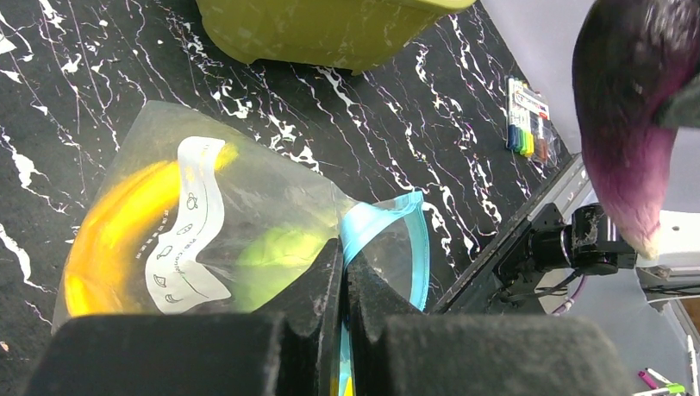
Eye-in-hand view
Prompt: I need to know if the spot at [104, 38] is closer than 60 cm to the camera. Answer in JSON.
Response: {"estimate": true}

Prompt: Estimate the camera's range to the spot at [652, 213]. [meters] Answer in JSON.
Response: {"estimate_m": 0.196}

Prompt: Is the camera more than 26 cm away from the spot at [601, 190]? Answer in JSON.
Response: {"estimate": false}

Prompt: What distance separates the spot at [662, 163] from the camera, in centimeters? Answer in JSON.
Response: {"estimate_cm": 17.5}

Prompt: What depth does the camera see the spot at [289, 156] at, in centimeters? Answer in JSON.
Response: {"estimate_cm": 41.3}

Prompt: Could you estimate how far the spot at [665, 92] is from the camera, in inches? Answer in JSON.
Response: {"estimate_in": 6.0}

